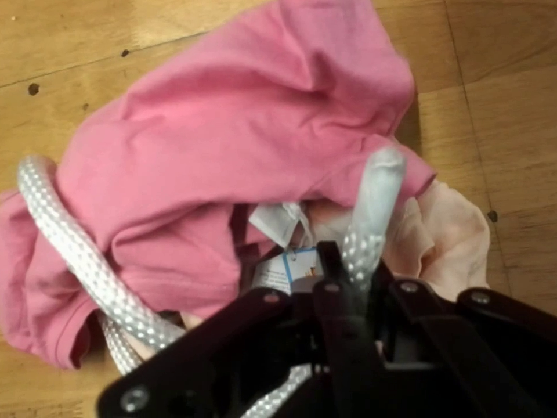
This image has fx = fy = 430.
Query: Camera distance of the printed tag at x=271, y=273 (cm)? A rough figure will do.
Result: 19 cm
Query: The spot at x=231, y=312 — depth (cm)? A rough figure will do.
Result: 11 cm
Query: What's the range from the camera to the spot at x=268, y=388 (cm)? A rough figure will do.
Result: 12 cm
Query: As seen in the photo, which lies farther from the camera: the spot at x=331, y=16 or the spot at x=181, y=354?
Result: the spot at x=331, y=16
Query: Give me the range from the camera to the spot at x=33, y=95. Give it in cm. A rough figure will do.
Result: 31 cm
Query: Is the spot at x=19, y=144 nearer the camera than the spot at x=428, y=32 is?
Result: nope
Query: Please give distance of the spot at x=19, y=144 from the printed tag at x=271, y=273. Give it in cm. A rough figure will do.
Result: 24 cm
